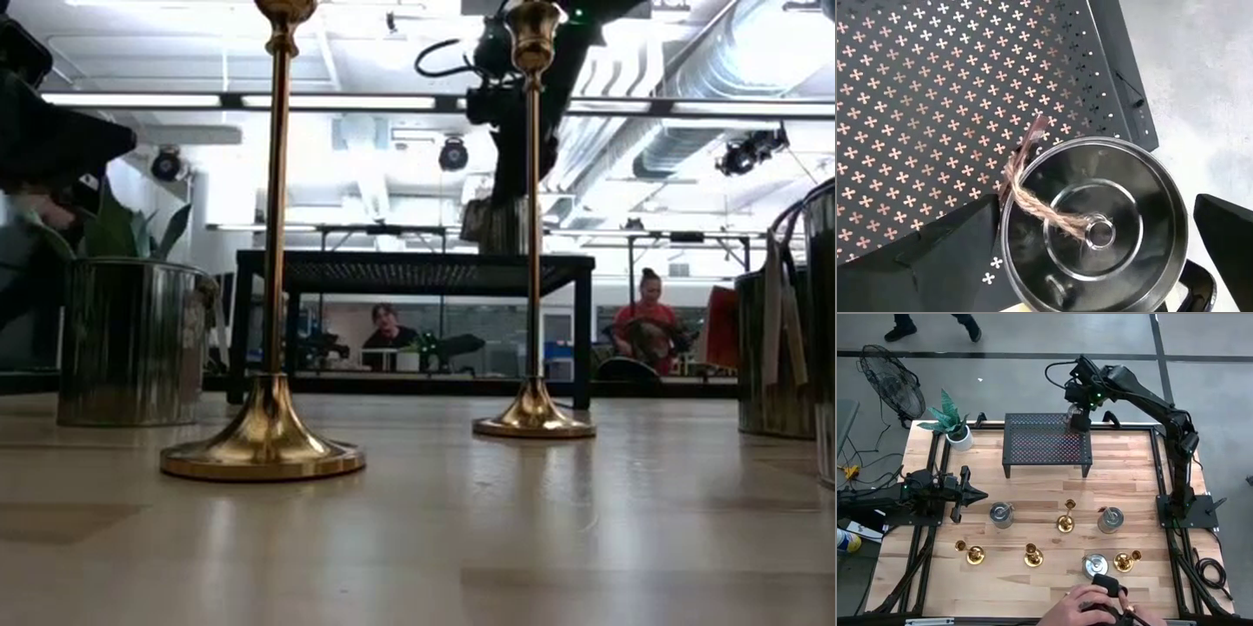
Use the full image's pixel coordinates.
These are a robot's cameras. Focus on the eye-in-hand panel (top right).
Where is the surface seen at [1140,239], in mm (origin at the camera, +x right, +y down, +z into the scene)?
(40, 35, 114)

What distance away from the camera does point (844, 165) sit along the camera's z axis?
0.632 feet

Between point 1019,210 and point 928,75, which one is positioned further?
point 928,75

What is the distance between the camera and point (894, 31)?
0.660 feet

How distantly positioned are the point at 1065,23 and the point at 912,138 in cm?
13.3

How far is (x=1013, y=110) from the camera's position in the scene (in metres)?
0.20

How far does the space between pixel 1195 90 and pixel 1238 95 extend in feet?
0.72

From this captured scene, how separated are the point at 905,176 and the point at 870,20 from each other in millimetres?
108

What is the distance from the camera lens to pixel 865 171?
7.59 inches

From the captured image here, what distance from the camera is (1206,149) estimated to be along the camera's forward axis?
1139mm

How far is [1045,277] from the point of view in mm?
112

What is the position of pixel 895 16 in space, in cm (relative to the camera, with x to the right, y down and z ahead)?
(-10.1, -9.5, 20.2)

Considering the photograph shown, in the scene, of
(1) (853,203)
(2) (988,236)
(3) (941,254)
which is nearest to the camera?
(3) (941,254)

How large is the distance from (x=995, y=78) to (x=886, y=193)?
10.4cm

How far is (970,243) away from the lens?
85 mm

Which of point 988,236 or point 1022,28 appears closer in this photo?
point 988,236

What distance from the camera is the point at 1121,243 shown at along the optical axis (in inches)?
4.53
